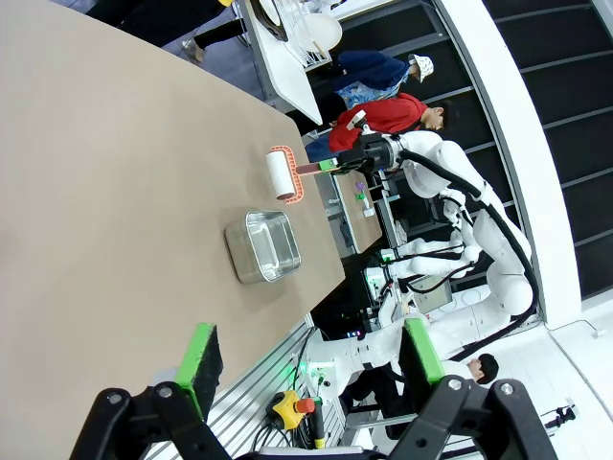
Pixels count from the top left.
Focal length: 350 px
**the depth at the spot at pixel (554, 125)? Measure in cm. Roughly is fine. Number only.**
339

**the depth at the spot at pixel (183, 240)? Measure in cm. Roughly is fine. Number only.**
49

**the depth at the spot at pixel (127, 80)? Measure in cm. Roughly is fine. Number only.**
45

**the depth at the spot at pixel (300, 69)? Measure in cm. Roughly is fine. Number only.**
160

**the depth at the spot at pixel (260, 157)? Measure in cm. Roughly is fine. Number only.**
83

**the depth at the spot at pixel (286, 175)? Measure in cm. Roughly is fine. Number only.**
74

